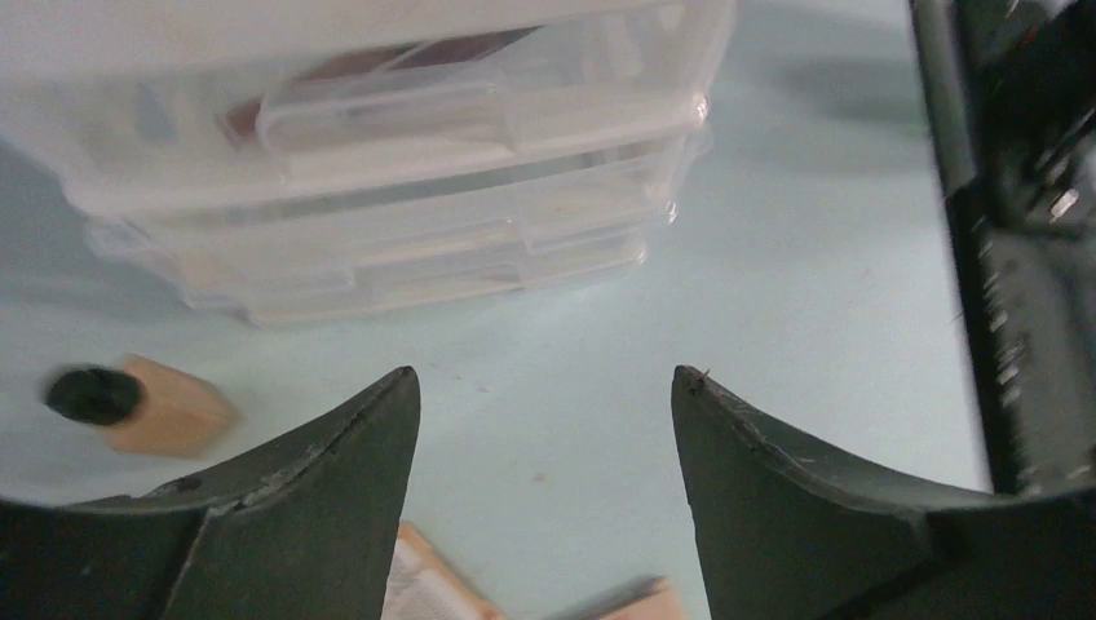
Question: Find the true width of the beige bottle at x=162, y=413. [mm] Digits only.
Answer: 39

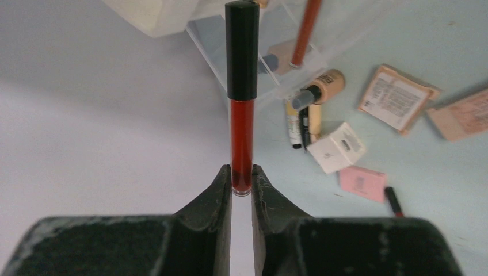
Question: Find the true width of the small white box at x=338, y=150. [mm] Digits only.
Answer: 71

